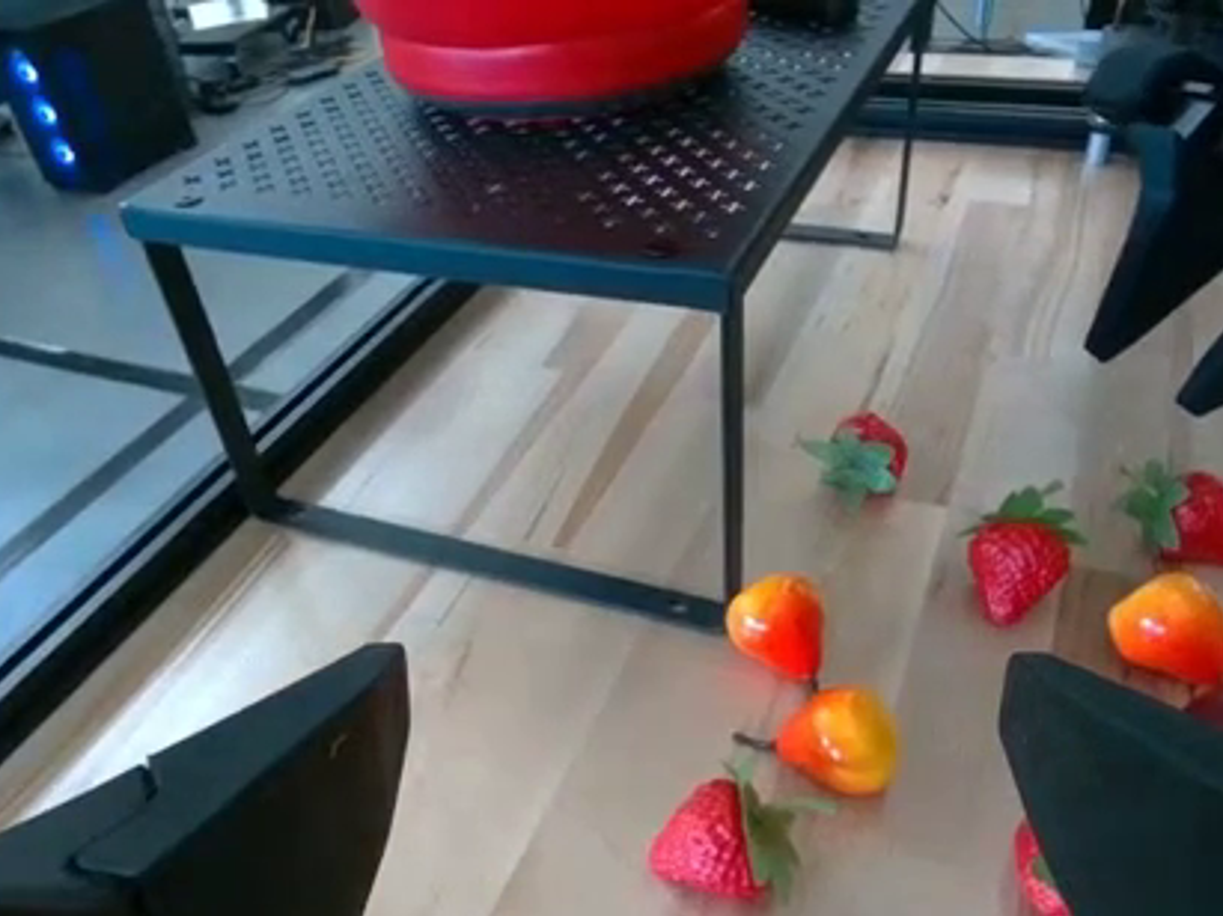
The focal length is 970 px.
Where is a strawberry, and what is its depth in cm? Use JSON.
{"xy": [1022, 533], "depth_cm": 32.6}
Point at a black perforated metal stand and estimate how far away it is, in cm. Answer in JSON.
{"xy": [626, 206], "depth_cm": 28.8}
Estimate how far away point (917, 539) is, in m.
0.37
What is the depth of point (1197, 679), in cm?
30.0
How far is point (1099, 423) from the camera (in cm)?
41.0
